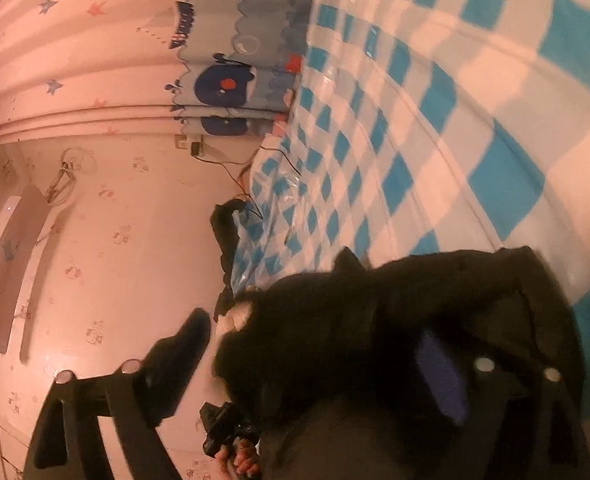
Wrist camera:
[request] How far back from the lens is pixel (401, 94)?
1: 7.2cm 2: 13.7cm 3: 50.2cm 4: 26.2cm
[reply] 4: 26.2cm
[request] If you measured straight from pixel (471, 76) to pixel (377, 171) with a ruler, what would you get?
1: 11.7cm 2: 6.7cm 3: 20.3cm
[reply] 3: 20.3cm
[request] Which sits closer to the camera, pixel (531, 167) or pixel (181, 299), in this frame?
1: pixel (181, 299) 2: pixel (531, 167)
[reply] 2: pixel (531, 167)
[request] Depth estimate for pixel (508, 83), please.
1: 5.6cm 2: 10.7cm 3: 20.3cm
[reply] 2: 10.7cm
